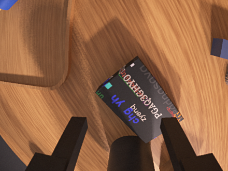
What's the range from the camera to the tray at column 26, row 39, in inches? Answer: approx. 6.9 in
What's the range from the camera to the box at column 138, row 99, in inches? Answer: approx. 6.5 in
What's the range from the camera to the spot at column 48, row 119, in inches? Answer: approx. 8.7 in
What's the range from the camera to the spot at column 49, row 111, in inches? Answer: approx. 8.5 in
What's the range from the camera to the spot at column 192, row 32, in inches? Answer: approx. 6.0 in
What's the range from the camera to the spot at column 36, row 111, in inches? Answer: approx. 8.6 in
